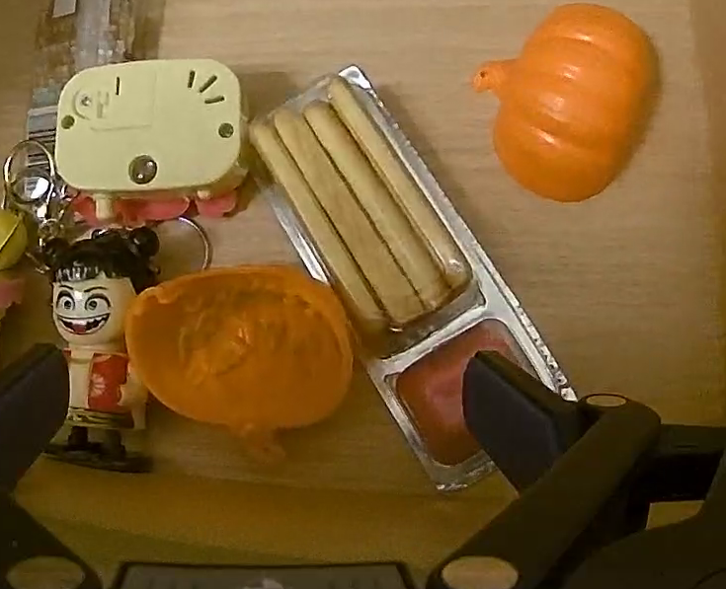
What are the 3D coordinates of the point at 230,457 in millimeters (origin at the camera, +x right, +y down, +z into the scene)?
(-34, 44, 190)

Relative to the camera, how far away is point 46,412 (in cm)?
11.7

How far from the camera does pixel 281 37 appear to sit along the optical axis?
0.695ft

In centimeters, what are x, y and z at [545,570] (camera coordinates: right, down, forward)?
(1.7, 2.5, 6.1)

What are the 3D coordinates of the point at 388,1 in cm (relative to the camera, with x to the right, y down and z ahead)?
(0.9, -8.8, 20.9)

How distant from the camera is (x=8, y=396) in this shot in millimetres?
104

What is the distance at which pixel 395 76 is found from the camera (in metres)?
0.206

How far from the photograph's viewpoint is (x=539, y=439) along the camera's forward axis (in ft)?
0.337

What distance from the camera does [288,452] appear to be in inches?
7.46

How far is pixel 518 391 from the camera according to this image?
4.45 inches

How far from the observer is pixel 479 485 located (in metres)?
0.184

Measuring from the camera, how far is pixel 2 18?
0.738 ft

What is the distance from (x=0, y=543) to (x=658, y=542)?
0.060 m
